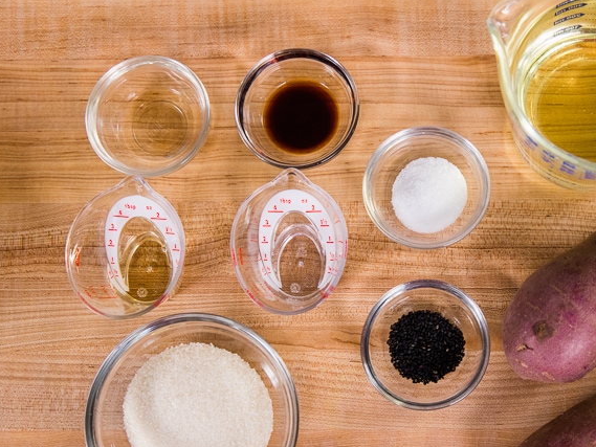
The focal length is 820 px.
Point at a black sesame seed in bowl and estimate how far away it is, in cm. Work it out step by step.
Pixel: (425, 344)
Opposite edges: (400, 405), (449, 285)
Span in the image = √((449 − 400)² + (405 − 285)²) = 130 px
True span ≈ 7.7 cm
Depth = focal length × true span / span in the image = 820 × 7.7 / 130 = 48.6 cm
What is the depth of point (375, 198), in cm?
49.2
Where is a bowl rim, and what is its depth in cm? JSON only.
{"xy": [101, 382], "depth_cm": 47.1}
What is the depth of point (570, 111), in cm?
47.6
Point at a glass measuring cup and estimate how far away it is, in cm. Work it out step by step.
Pixel: (289, 244)
Opposite edges: (285, 314), (292, 169)
Span in the image = √((292 − 285)² + (314 − 169)²) = 145 px
True span ≈ 8.7 cm
Depth = focal length × true span / span in the image = 820 × 8.7 / 145 = 49.2 cm
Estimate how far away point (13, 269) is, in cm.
48.9
